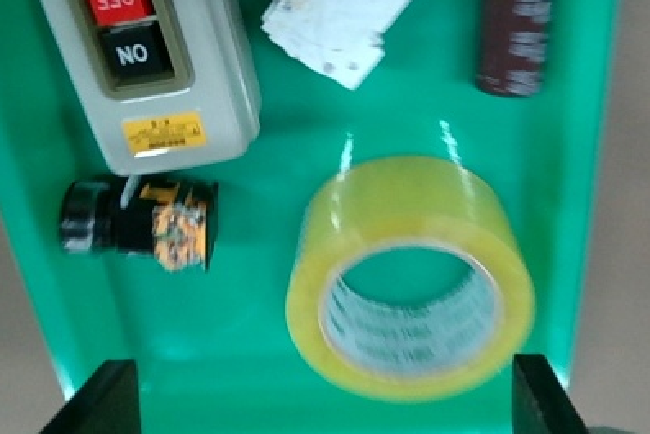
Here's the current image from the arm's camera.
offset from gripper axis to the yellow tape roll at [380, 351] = right by 0.016 m / down by 0.061 m
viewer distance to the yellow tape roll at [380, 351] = 0.316 m
